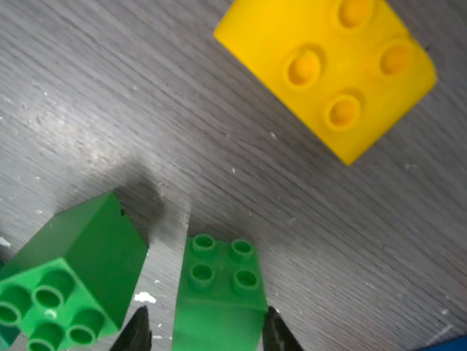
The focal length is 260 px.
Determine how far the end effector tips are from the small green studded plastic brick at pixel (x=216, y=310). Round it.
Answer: Roughly 1 centimetre.
